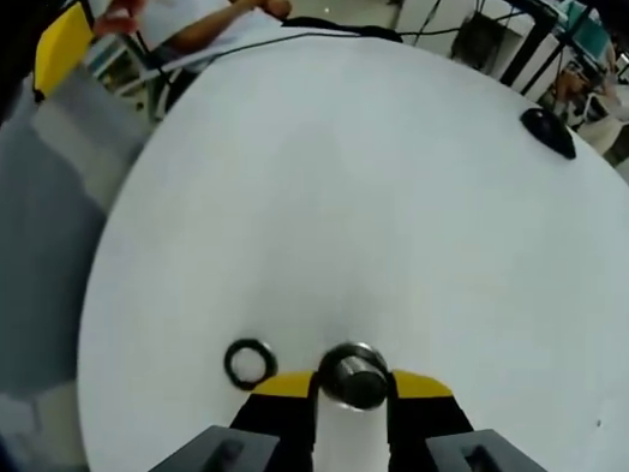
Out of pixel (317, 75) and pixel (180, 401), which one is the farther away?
pixel (317, 75)

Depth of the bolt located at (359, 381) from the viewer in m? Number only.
0.08

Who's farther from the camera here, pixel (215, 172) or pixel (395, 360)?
pixel (215, 172)

